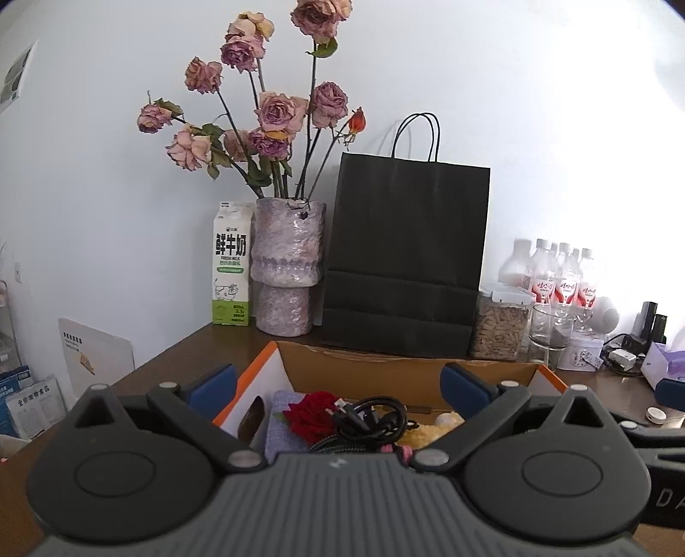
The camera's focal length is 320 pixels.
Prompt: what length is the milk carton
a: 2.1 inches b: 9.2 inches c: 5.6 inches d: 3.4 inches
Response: b

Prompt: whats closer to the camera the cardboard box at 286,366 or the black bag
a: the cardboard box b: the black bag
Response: a

